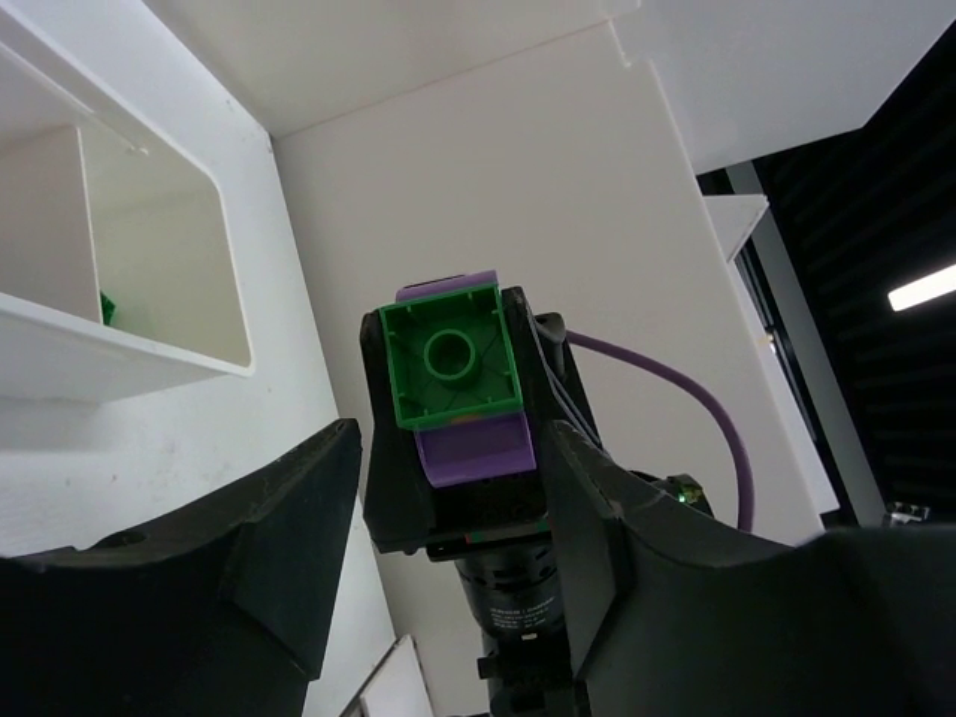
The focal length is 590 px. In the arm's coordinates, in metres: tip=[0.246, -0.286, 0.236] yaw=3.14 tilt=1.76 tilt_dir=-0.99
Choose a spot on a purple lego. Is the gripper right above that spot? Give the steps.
Purple lego: at (459, 454)
Going straight down, the gripper lands at: (458, 430)
Gap right in the image ≈ 0.013 m
Gap up in the image ≈ 0.016 m, ignoring height (the point only appears below the landing spot because of the viewpoint)
Image right, in the arm's axes = (cos(yaw), sin(yaw)) = (cos(3.14), sin(3.14)) = (-1.000, 0.002)
Image up, in the arm's axes = (-sin(yaw), cos(yaw)) = (-0.002, -1.000)
Move = gap right × image right + gap up × image up = 0.013 × (-1.000, 0.002) + 0.016 × (-0.002, -1.000) = (-0.013, -0.016) m
Goal = tip + move = (0.246, -0.286) + (-0.013, -0.016) = (0.233, -0.302) m
Distance to move = √((-0.013)² + (-0.016)²) = 0.021 m
Lined up (within 0.02 m)? 0.021 ≥ 0.02, so no
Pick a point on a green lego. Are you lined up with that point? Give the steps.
Green lego: at (453, 372)
Going straight down, the gripper lands at: (458, 430)
Gap right in the image ≈ -0.011 m
Gap up in the image ≈ 0.013 m
Image right, in the arm's axes = (cos(yaw), sin(yaw)) = (cos(3.14), sin(3.14)) = (-1.000, 0.002)
Image up, in the arm's axes = (-sin(yaw), cos(yaw)) = (-0.002, -1.000)
Move = gap right × image right + gap up × image up = -0.011 × (-1.000, 0.002) + 0.013 × (-0.002, -1.000) = (0.011, -0.013) m
Goal = tip + move = (0.246, -0.286) + (0.011, -0.013) = (0.257, -0.299) m
Distance to move = √(0.011² + (-0.013)²) = 0.017 m
Lined up (within 0.02 m)? 0.017 < 0.02, so yes
